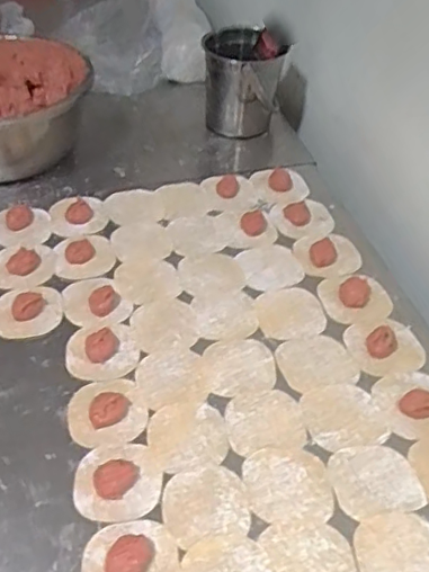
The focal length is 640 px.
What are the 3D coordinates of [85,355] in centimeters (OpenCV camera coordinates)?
(-14.0, 7.5, 67.6)

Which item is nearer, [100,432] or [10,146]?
[100,432]

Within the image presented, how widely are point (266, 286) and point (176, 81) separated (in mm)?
482

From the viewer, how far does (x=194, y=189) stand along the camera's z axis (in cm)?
90.8

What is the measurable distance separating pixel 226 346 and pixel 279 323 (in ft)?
0.228

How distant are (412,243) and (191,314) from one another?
36.4cm

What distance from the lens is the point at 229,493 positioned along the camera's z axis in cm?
58.2

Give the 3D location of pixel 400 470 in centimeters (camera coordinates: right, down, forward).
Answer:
(17.4, 17.3, 61.1)

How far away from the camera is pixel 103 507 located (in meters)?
0.563

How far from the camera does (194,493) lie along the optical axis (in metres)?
0.580

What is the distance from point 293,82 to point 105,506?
2.591ft

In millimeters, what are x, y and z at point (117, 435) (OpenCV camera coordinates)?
(-95, 147, 616)

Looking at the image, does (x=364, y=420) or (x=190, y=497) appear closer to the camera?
(x=190, y=497)

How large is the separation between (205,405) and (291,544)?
162 millimetres

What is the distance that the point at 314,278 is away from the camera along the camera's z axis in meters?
0.794

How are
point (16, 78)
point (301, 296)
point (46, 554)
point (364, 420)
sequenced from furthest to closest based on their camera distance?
point (16, 78), point (301, 296), point (364, 420), point (46, 554)

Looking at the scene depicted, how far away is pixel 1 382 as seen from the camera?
0.651 metres

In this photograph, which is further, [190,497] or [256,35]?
[256,35]

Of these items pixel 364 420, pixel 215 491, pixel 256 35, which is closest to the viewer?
pixel 215 491

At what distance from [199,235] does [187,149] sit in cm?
22.2

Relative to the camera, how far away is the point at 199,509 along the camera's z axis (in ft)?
1.870

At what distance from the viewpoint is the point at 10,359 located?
67.7cm

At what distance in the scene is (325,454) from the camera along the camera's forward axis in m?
0.620
